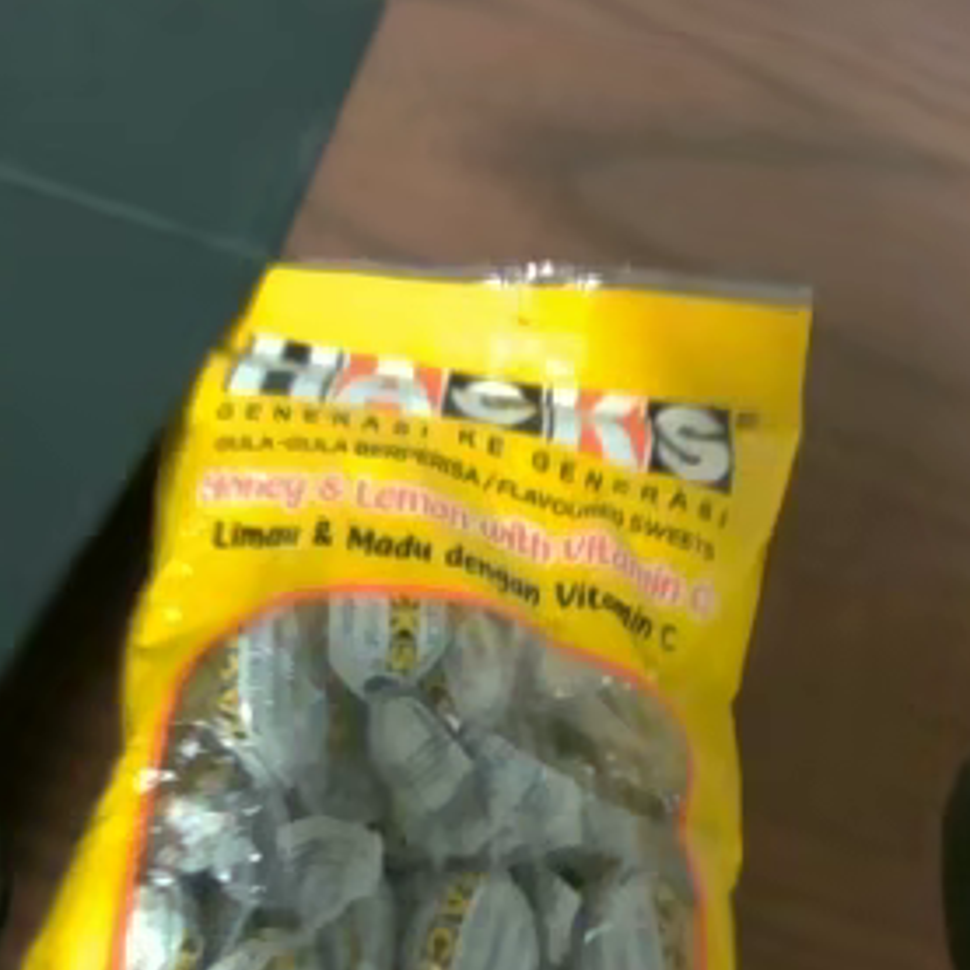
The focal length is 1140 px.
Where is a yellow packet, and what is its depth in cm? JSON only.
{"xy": [411, 856], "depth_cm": 15.6}
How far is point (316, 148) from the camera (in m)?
0.24
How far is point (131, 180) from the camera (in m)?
0.23
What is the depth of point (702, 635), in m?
0.18
